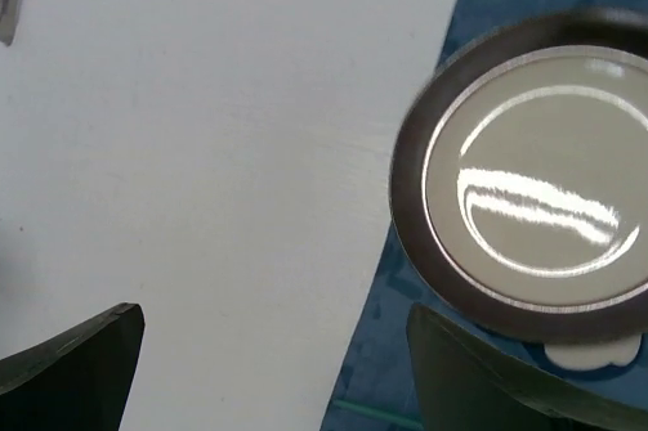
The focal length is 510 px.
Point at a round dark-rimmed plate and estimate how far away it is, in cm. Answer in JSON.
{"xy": [548, 180], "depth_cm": 35.0}
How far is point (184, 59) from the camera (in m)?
0.508
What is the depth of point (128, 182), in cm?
53.0
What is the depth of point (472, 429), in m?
0.100
